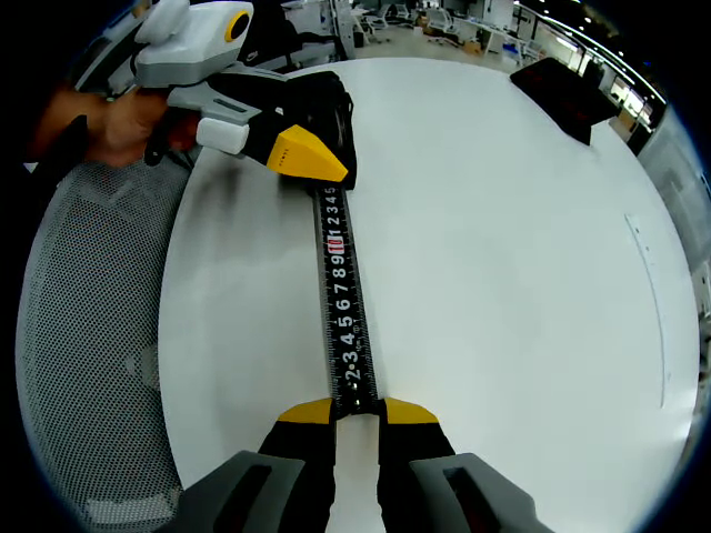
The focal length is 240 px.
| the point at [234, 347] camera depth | 142mm |
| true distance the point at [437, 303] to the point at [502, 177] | 143mm |
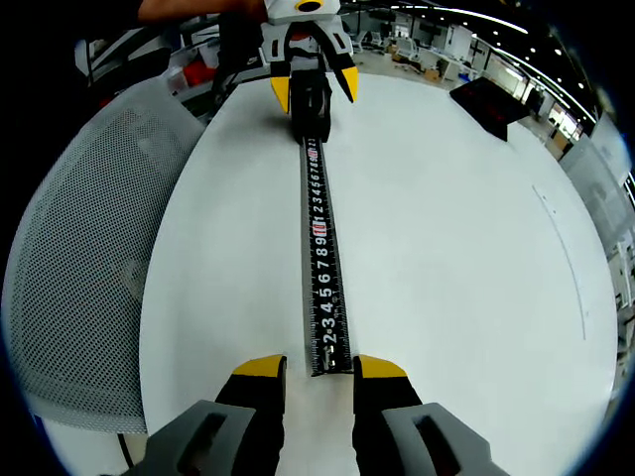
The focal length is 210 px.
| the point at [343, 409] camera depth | 109mm |
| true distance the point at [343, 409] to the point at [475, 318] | 125mm |
